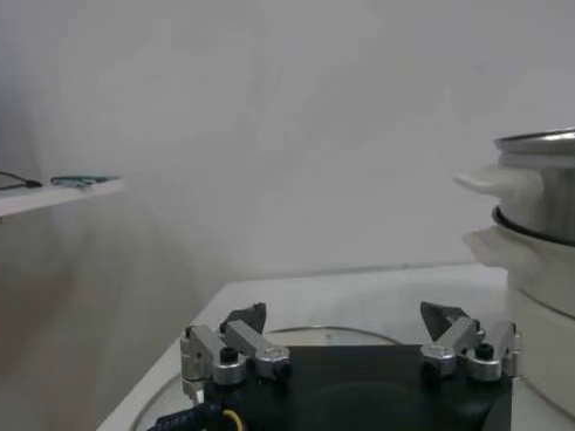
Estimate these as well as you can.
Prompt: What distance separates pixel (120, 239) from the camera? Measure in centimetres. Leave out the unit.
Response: 75.0

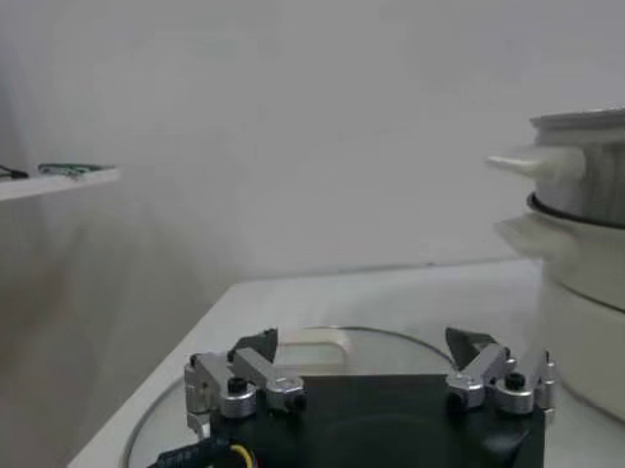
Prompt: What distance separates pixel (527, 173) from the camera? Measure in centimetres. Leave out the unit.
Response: 27.8

